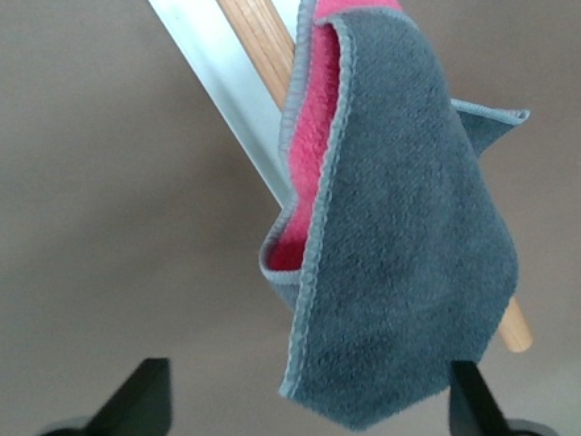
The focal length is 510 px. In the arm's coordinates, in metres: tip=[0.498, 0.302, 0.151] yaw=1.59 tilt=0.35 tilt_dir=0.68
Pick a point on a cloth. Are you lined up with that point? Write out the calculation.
Cloth: pixel (406, 241)
Where the gripper would land: (311, 373)
Error right in the picture ≈ 0.038 m
Error up in the picture ≈ 0.033 m
Picture right, in the arm's axes = (cos(yaw), sin(yaw)) = (cos(1.59), sin(1.59)) = (-0.019, 1.000)
Picture up, in the arm's axes = (-sin(yaw), cos(yaw)) = (-1.000, -0.019)
Move = error right · picture right + error up · picture up = 0.038 · (-0.019, 1.000) + 0.033 · (-1.000, -0.019) = (-0.034, 0.037) m
Target = tip + move = (0.498, 0.302) + (-0.034, 0.037) = (0.464, 0.339) m
Distance to move = √((-0.034)² + 0.037²) = 0.050 m
Lined up (within 0.02 m)? 0.050 ≥ 0.02, so no
